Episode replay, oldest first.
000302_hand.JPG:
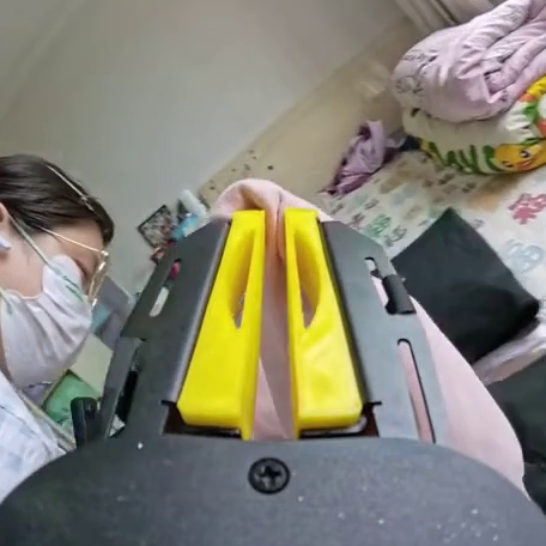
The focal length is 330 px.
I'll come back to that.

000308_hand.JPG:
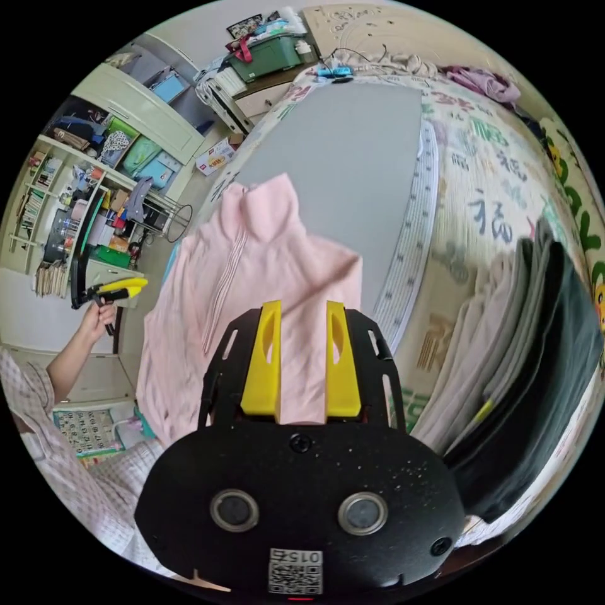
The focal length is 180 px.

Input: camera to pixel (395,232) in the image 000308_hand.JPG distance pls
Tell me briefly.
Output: Depth: 0.23 metres.
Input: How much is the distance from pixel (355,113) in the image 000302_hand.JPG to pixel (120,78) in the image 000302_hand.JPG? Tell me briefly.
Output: approx 1.69 metres
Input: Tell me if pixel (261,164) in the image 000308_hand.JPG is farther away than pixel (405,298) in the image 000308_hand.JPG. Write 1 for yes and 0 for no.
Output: 1
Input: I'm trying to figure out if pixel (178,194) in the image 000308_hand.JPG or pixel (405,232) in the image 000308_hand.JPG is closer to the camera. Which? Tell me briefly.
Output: Looks like pixel (405,232) in the image 000308_hand.JPG.
